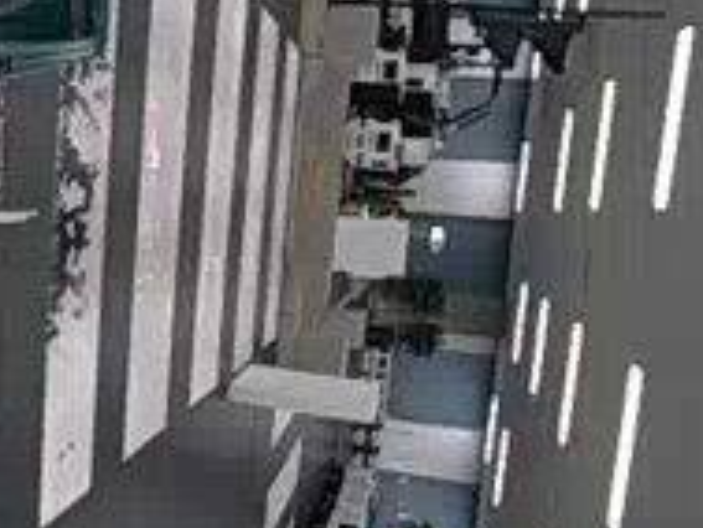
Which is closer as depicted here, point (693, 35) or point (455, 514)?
point (693, 35)

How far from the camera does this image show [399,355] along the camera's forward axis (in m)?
13.855

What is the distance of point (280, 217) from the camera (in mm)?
6119

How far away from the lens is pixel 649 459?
5757mm

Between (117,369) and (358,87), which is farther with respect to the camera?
(358,87)

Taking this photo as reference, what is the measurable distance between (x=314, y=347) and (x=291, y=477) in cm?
158.9

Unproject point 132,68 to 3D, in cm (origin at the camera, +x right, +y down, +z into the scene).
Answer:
(-79.8, -71.0, 286.4)

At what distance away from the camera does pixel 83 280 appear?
2591 mm

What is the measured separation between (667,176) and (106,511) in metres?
4.770

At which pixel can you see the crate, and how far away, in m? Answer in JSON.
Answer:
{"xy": [42, 61], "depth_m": 0.362}

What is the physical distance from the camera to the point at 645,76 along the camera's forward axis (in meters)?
7.238

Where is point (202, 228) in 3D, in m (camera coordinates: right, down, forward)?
(-0.756, -0.177, 4.012)

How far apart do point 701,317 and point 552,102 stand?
6.999 m

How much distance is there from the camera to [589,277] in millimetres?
8397

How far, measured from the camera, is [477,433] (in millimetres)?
13678

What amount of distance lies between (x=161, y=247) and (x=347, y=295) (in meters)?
6.195

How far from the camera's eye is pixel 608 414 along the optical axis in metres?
6.993

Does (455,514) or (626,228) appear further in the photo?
(455,514)
